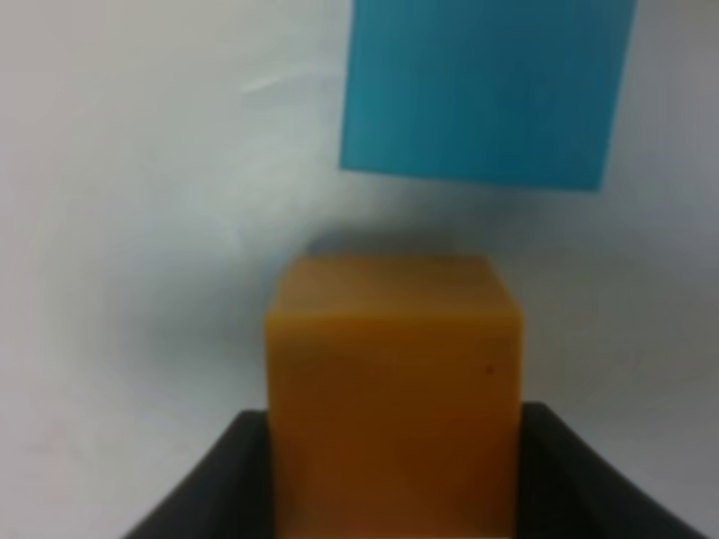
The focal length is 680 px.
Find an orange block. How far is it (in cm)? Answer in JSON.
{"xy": [396, 353], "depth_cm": 10.9}
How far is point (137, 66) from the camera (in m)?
0.14
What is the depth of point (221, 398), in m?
0.16
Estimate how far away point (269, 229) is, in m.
0.15
